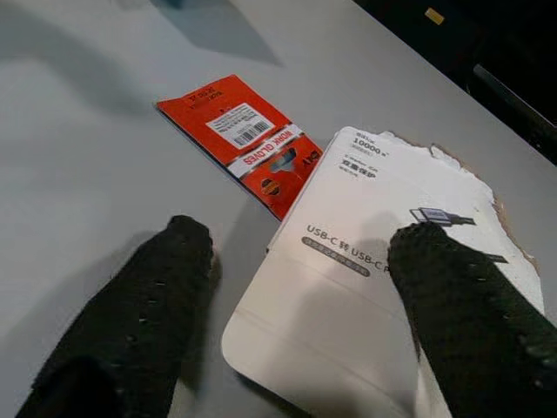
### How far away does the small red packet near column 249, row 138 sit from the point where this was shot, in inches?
5.9 in

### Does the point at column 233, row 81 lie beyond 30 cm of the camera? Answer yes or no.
No

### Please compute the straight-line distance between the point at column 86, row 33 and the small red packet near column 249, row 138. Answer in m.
0.079 m

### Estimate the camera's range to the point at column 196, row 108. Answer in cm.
14.6 cm

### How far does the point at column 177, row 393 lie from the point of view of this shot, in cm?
7.9 cm

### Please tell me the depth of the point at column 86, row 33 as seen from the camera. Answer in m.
0.144 m

